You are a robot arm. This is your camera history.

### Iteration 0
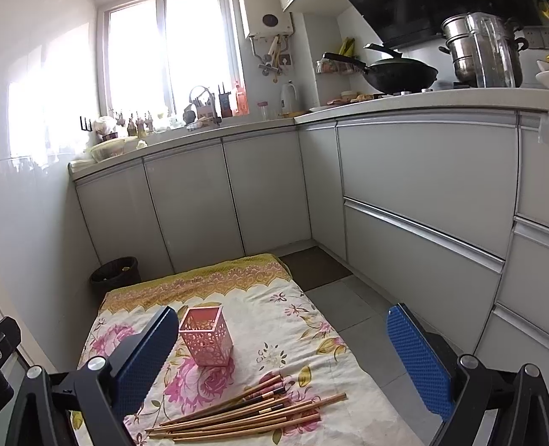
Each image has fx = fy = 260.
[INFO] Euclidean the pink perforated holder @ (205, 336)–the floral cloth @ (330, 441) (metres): 0.279
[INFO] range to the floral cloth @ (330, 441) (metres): 0.265

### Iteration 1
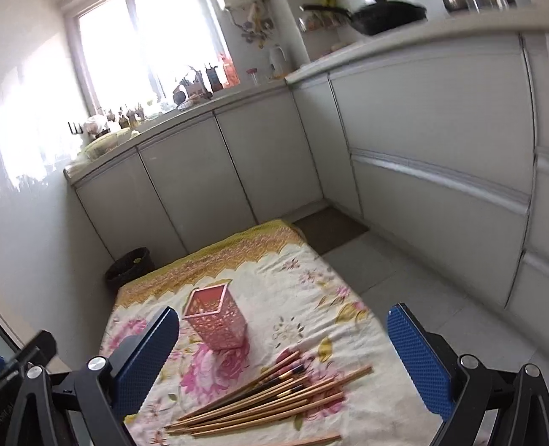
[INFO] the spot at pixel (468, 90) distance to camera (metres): 0.374
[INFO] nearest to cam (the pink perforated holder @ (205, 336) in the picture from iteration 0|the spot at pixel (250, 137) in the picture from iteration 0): pink perforated holder @ (205, 336) in the picture from iteration 0
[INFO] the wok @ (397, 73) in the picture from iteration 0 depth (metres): 0.788
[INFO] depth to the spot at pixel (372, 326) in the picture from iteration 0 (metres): 0.873
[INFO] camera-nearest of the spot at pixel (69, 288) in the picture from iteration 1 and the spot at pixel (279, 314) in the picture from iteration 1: spot at pixel (279, 314) in the picture from iteration 1
